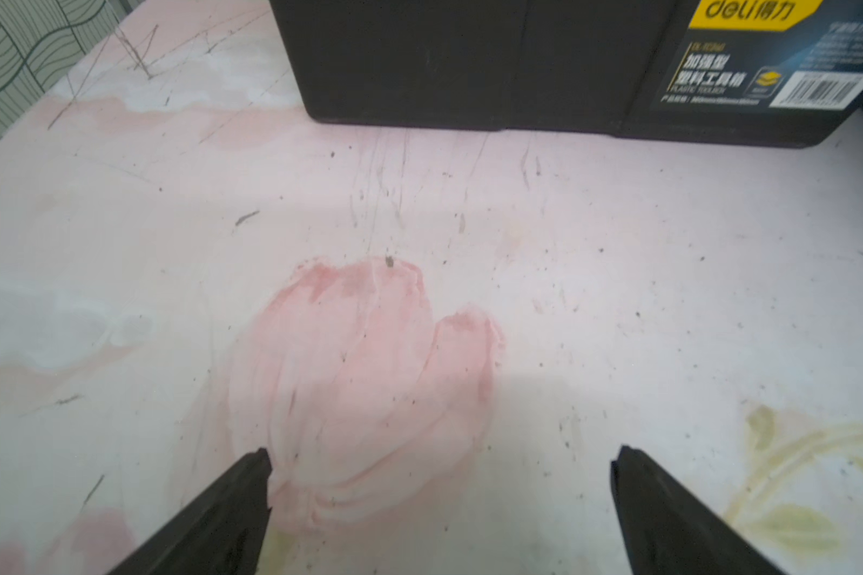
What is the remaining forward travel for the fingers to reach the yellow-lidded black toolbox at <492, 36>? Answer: About 0.154 metres
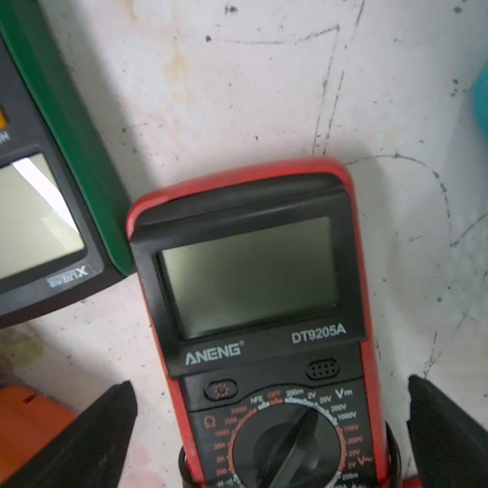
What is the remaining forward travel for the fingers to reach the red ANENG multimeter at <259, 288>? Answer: About 0.024 metres
